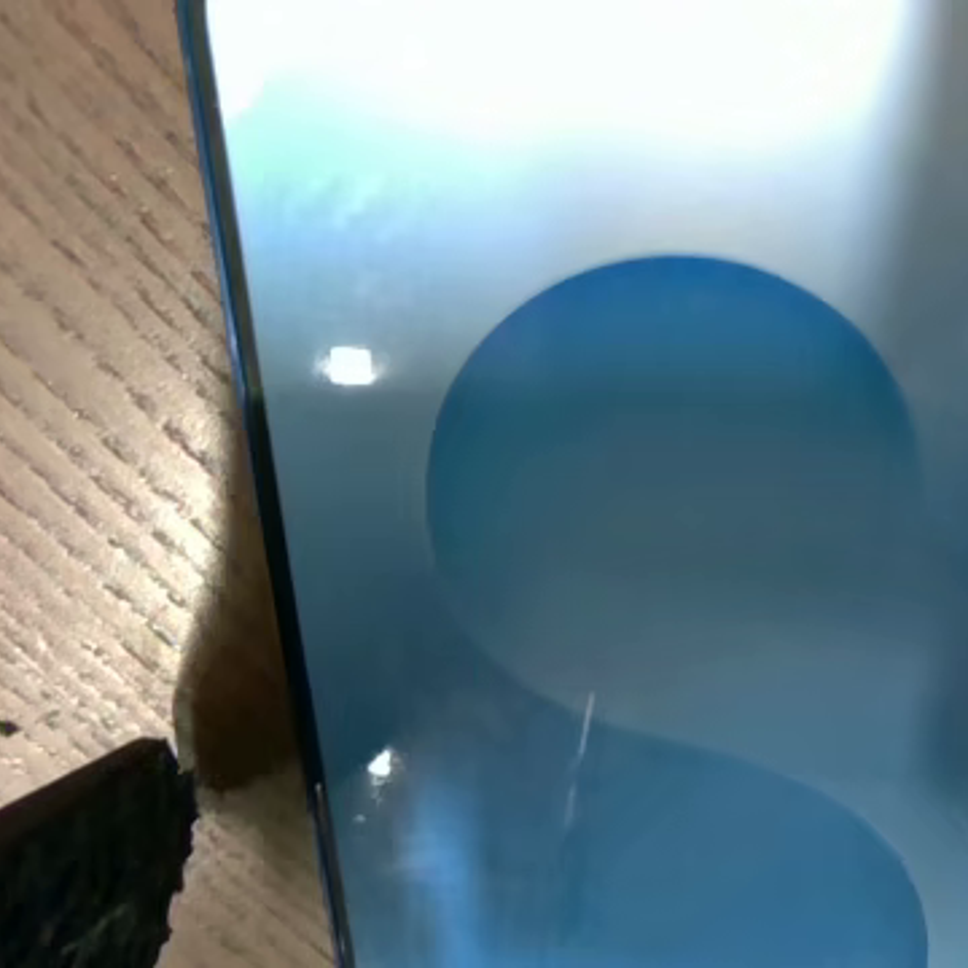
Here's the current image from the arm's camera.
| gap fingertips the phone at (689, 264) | 57 mm |
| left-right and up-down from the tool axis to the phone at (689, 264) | 8 mm right and 56 mm up |
